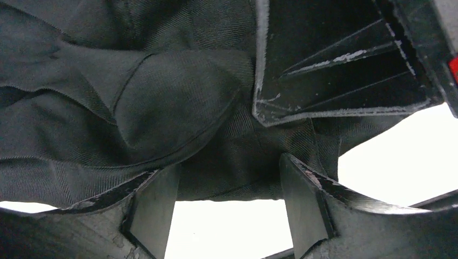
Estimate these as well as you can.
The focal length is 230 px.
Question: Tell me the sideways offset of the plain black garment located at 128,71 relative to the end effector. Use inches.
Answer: Should be 1.9 in to the left.

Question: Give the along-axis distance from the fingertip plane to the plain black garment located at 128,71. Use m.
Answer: 0.012 m from the fingertips.

